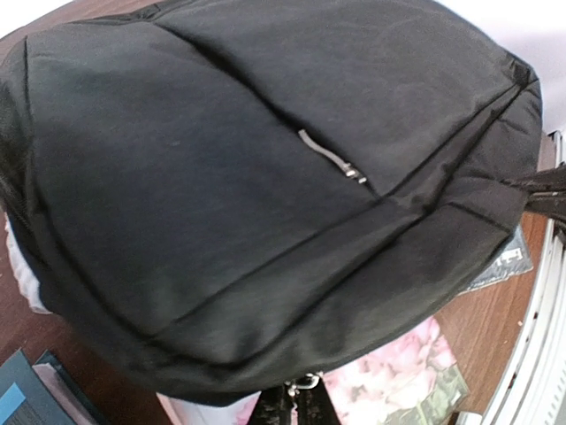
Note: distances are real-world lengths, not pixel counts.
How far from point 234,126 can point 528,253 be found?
299mm

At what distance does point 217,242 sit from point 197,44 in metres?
0.144

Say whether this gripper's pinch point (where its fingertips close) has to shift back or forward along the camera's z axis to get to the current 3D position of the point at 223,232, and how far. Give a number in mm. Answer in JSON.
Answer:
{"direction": "forward", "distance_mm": 26}

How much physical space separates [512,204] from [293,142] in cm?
11.4

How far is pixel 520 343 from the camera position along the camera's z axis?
22.1 cm

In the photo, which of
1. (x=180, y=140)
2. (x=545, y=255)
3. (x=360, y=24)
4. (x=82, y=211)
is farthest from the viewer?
(x=545, y=255)

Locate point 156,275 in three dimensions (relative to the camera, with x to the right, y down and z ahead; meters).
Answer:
(-0.048, 0.020, 0.099)

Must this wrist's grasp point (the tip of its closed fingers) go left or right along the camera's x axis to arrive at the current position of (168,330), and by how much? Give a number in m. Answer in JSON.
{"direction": "left", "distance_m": 0.042}

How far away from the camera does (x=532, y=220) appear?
0.959 feet

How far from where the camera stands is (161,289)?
9.6 centimetres

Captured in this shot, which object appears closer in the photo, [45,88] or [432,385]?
[45,88]

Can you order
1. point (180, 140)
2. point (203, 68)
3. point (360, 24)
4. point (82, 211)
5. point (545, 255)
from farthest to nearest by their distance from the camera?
point (545, 255)
point (360, 24)
point (203, 68)
point (180, 140)
point (82, 211)

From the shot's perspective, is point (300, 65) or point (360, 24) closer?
point (300, 65)

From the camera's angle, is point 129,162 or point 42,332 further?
point 42,332

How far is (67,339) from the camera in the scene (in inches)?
5.78

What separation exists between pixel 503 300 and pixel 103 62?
0.378 m

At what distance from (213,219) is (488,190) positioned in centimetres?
12.6

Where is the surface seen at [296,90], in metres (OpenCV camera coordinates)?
(0.004, -0.076, 0.162)

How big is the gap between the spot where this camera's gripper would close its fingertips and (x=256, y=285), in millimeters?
35

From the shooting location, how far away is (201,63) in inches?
6.50

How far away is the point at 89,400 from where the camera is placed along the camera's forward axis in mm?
136

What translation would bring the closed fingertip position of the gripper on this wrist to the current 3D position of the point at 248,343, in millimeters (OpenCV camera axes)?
(-15, -13, -1)

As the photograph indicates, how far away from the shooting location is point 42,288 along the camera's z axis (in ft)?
0.328

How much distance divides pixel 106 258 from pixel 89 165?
0.045 m

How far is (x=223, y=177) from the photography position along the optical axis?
13.4 cm

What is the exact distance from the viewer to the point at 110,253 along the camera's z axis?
0.097 metres

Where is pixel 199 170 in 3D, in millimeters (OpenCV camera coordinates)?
(-42, -23, 130)
